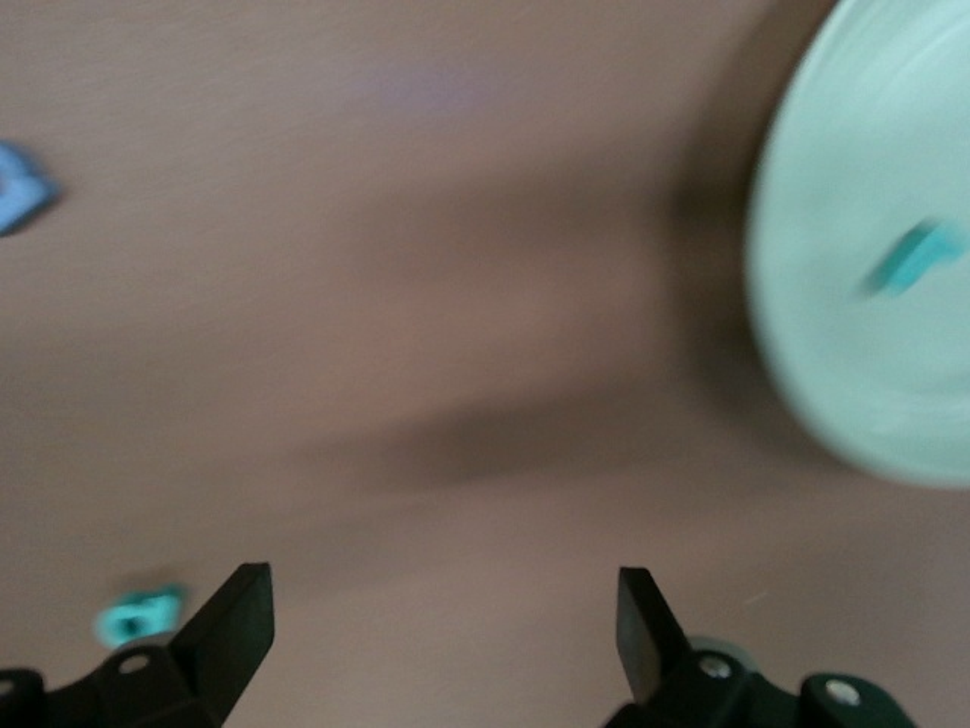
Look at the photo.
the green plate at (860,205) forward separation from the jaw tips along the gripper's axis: 39 millimeters
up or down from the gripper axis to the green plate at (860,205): Up
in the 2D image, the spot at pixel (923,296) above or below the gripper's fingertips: Above
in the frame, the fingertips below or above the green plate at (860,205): Below
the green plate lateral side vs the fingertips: Right
